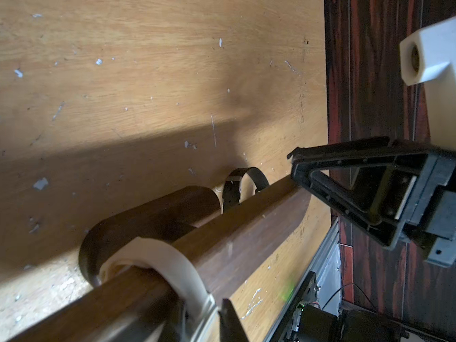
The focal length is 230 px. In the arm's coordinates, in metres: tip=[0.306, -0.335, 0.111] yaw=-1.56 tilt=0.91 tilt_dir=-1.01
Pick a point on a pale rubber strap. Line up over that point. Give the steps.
Pale rubber strap: pixel (148, 253)
Where the gripper would land: (198, 310)
Offset right in the image: about -0.013 m
Offset up in the image: about 0.022 m
Image right, in the arm's axes = (cos(yaw), sin(yaw)) = (cos(-1.56), sin(-1.56)) = (0.011, -1.000)
Image up, in the arm's axes = (-sin(yaw), cos(yaw)) = (1.000, 0.011)
Move = offset right * image right + offset up * image up = -0.013 * (0.011, -1.000) + 0.022 * (1.000, 0.011) = (0.022, 0.013) m
Goal = tip + move = (0.306, -0.335) + (0.022, 0.013) = (0.328, -0.322) m
Length of the move = sqrt(0.022^2 + 0.013^2) = 0.026 m
Lined up to begin with (within 0.02 m)? 0.026 >= 0.02, so no
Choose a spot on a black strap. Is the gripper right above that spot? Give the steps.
Black strap: pixel (232, 182)
Where the gripper would land: (198, 310)
Offset right in the image: about 0.145 m
Offset up in the image: about 0.040 m
Image right, in the arm's axes = (cos(yaw), sin(yaw)) = (cos(-1.56), sin(-1.56)) = (0.011, -1.000)
Image up, in the arm's axes = (-sin(yaw), cos(yaw)) = (1.000, 0.011)
Move = offset right * image right + offset up * image up = 0.145 * (0.011, -1.000) + 0.040 * (1.000, 0.011) = (0.042, -0.145) m
Goal = tip + move = (0.306, -0.335) + (0.042, -0.145) = (0.348, -0.480) m
Length of the move = sqrt(0.042^2 + (-0.145)^2) = 0.151 m
Lined up (within 0.02 m)? 0.151 >= 0.02, so no
